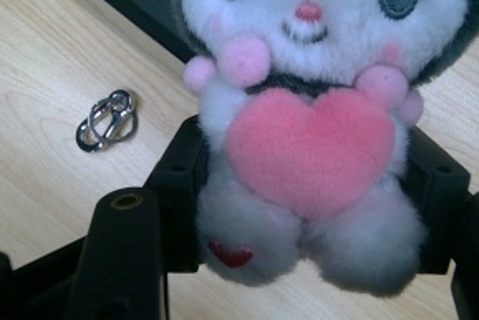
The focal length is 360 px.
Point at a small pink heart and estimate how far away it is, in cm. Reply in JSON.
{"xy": [222, 252], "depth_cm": 7.6}
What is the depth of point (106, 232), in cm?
6.2
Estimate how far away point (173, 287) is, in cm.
24.3
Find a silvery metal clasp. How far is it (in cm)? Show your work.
Position in the image: (116, 106)
Opposite edges: (76, 137), (133, 109)
Apparent size = sqrt((133 - 76)**2 + (137 - 109)**2) = 64 px
Actual size ~ 4.2 cm
Distance = focal length * actual size / apparent size = 360 * 4.2 / 64 = 23.6 cm
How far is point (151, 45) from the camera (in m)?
0.24
